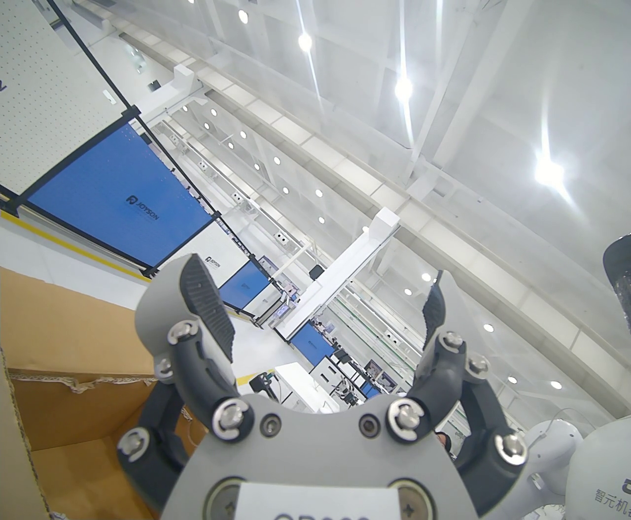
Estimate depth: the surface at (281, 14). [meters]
7.322 m, roughly.
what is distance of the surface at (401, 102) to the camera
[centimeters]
Close to 728.8 cm.
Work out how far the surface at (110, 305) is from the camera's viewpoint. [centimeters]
Maybe 37.1 cm.
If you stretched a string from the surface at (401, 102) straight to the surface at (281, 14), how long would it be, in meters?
Approximately 5.027 m.
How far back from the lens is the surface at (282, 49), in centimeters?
Approximately 824.8 cm.
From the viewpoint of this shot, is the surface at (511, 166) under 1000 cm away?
Yes.
